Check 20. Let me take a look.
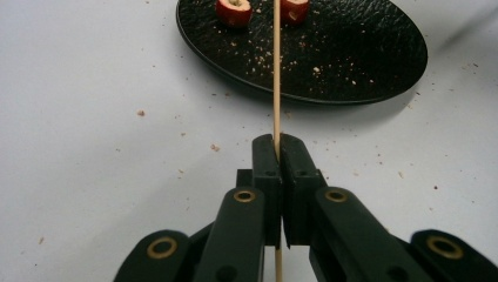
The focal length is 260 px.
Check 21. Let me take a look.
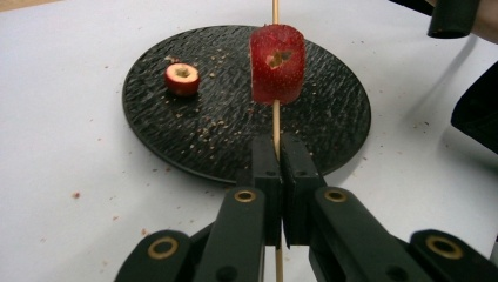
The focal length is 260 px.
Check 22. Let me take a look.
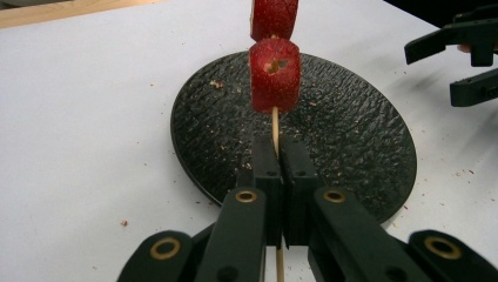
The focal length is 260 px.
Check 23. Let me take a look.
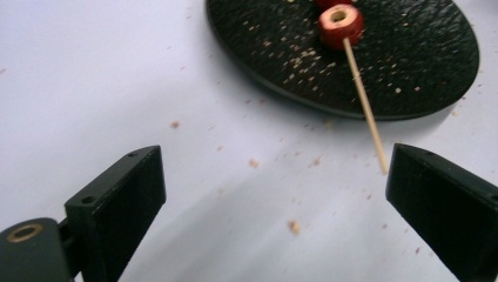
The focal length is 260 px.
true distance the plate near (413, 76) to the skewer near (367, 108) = 6.1 cm
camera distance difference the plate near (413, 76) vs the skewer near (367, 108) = 2.9 cm
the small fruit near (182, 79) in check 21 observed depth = 20.7 cm
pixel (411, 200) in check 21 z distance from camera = 18.7 cm
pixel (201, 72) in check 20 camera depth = 19.4 cm
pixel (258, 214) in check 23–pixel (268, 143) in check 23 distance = 4.4 cm
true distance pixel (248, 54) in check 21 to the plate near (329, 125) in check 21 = 12.1 cm
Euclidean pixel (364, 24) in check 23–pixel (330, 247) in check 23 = 18.2 cm
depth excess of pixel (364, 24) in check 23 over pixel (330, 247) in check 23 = 8.1 cm
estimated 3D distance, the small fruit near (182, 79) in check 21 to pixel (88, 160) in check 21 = 9.2 cm
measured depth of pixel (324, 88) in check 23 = 16.3 cm
